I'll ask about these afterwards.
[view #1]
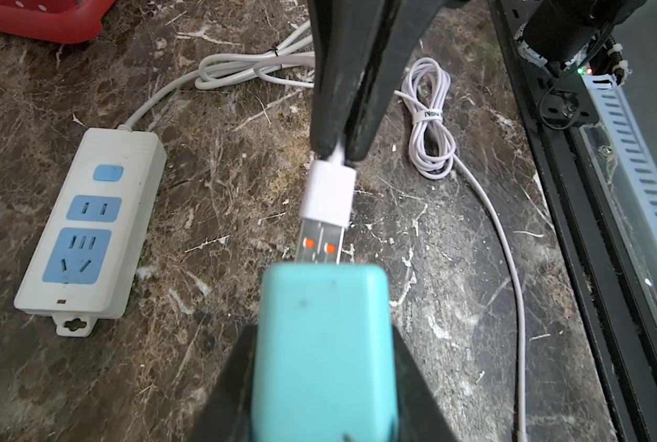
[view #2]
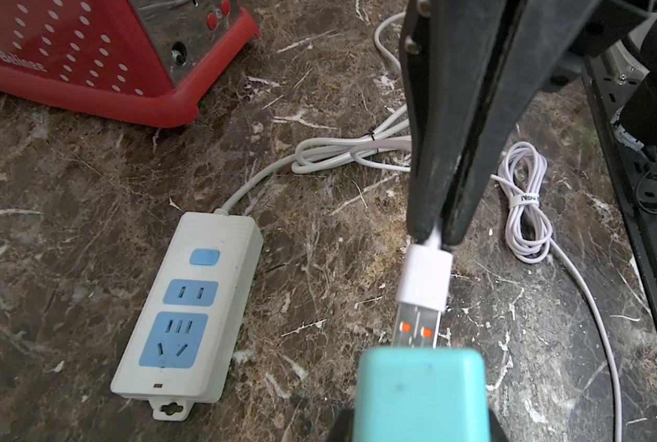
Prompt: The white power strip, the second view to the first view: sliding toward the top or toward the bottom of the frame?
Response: toward the top

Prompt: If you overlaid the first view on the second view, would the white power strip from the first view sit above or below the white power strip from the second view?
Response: above

